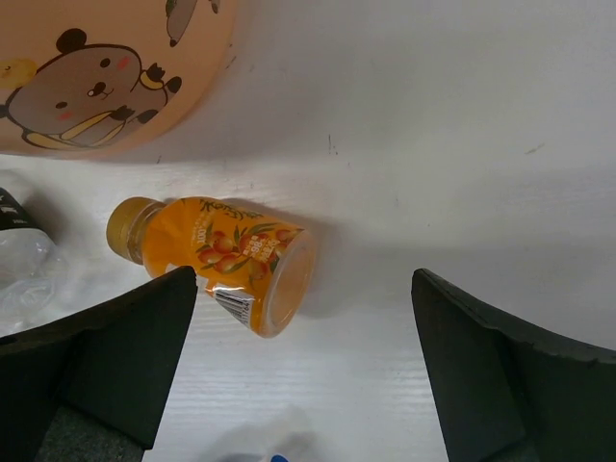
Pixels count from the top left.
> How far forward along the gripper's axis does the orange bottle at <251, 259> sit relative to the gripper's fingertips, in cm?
2.4 cm
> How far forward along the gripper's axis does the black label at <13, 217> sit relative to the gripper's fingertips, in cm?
7.2 cm
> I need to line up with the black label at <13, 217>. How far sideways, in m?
left: 0.183 m
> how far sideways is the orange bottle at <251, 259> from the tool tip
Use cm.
left: 2.5 cm
